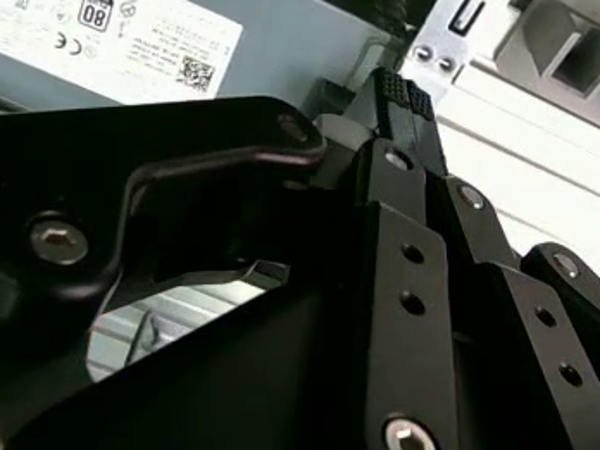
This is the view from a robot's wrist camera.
In this image, the depth of the surface at (x=452, y=137) is roughly 39.8 centimetres.
The distance from the camera to the surface at (x=112, y=28) is 20.7 centimetres.
Depth comparison of the surface at (x=461, y=193) and the surface at (x=581, y=102): the farther is the surface at (x=581, y=102).
The surface at (x=33, y=19) sits 20.8 centimetres from the camera.
Measured in 3D, the distance from the surface at (x=581, y=102) to the surface at (x=33, y=19) is 29.0 centimetres.
The distance between the lens and the surface at (x=207, y=147) is 10.0 centimetres.
